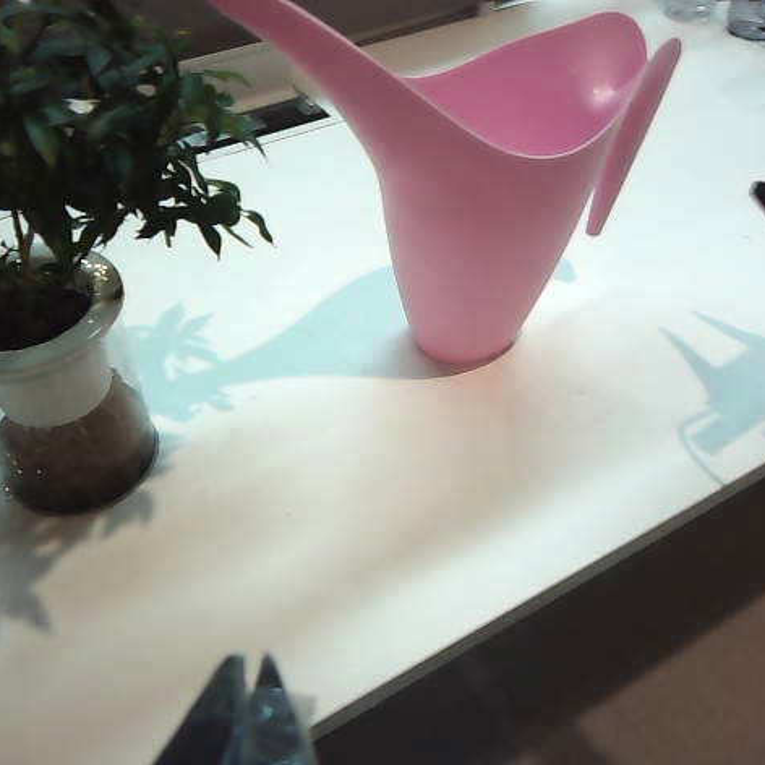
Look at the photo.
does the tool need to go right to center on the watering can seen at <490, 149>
Yes
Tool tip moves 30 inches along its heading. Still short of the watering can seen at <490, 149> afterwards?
No
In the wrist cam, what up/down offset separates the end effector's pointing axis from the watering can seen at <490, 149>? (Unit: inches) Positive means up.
0.1
